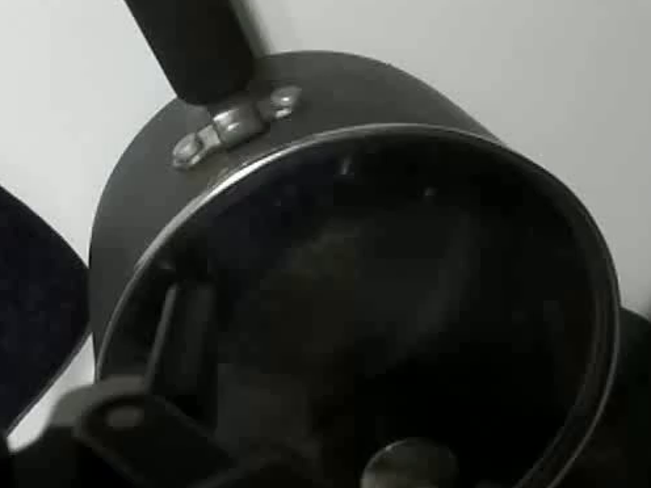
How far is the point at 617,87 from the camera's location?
0.457m

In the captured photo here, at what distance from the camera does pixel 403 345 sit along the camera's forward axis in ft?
1.569

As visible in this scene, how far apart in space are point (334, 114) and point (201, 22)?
0.194ft

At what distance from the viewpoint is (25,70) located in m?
0.379

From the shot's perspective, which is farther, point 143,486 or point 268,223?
point 268,223

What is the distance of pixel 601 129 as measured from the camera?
0.465m

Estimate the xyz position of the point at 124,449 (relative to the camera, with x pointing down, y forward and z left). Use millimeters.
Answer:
(23, 110, 23)

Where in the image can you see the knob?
(410, 479)

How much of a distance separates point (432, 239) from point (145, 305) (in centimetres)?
18.9

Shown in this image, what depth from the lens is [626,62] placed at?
45.3 centimetres

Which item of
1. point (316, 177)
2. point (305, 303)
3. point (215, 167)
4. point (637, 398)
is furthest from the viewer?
point (637, 398)

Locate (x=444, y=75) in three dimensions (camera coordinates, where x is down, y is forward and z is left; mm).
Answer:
(-76, 432, -53)

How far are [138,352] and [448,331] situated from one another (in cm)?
19.9

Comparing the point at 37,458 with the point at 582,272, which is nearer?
the point at 37,458

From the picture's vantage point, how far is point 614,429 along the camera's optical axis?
0.547 metres

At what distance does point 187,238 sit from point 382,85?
102 mm

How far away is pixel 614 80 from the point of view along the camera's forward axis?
0.456m

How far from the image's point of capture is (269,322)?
457 mm
